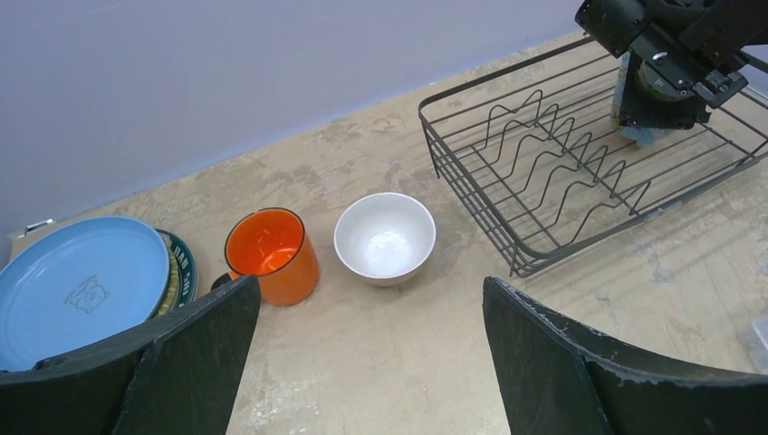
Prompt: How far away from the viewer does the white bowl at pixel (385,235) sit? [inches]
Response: The white bowl at pixel (385,235) sits about 19.4 inches away.

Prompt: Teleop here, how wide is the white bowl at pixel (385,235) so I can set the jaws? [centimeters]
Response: I'd say 11.0 centimeters.

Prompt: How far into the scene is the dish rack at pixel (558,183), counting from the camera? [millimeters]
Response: Roughly 532 millimeters from the viewpoint.

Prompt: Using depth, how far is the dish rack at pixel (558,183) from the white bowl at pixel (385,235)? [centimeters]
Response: That's roughly 24.9 centimeters.

